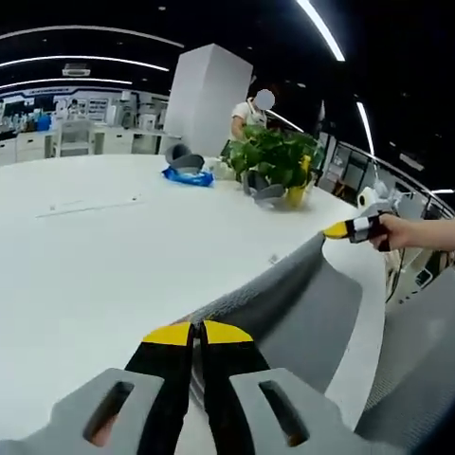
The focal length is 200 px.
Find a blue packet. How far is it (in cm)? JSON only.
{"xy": [204, 179], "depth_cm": 67.3}
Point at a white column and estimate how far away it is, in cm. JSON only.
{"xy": [212, 78], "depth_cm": 264.2}
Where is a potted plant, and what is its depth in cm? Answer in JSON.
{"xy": [285, 156], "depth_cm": 63.0}
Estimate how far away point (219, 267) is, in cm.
31.0
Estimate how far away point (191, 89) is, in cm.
284.7
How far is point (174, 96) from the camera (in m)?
3.19
